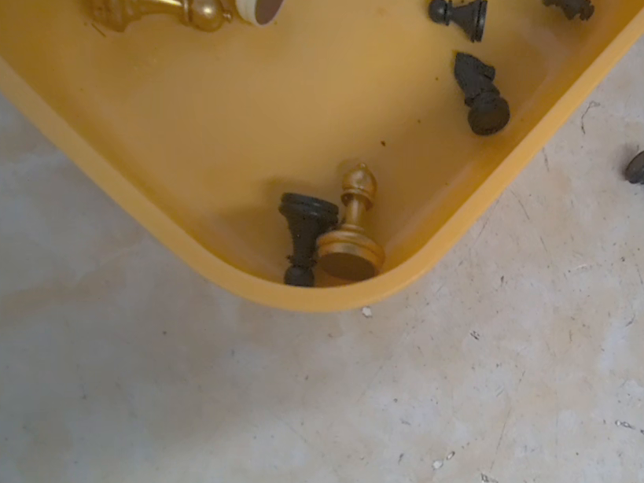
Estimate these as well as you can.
The camera depth at the surface at (266, 96) is 0.226 metres.
The surface at (453, 449) and the surface at (367, 96) differ in depth, and the closer of them is the surface at (453, 449).
In this image, the depth of the storage box at (231, 110) is roughly 0.224 metres.
Measured in 3D, the distance from the storage box at (231, 110) to the surface at (204, 418) is 0.108 metres.
The surface at (548, 480) lies at roughly 0.194 metres from the camera.
Judging by eye, the surface at (207, 185) is 0.217 metres from the camera.
